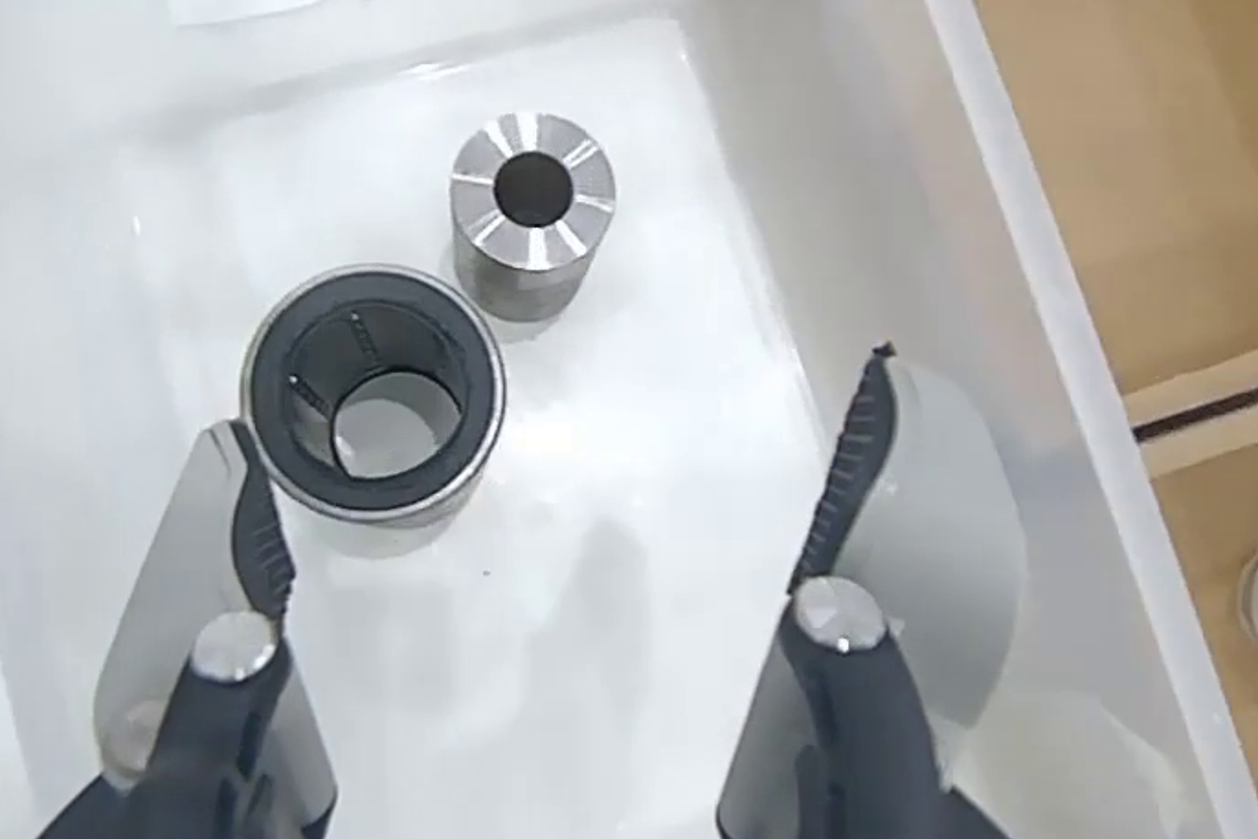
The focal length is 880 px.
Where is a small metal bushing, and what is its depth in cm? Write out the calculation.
Position in the image: (531, 178)
Edge pixels: (452, 215), (614, 215)
Size in the image = 614 - 452 = 162 px
Physical size ≈ 3.6 cm
Depth = focal length * physical size / size in the image = 880 * 3.6 / 162 = 19.6 cm
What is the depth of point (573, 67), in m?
0.258
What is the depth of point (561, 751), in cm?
23.2
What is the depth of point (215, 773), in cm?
7.6
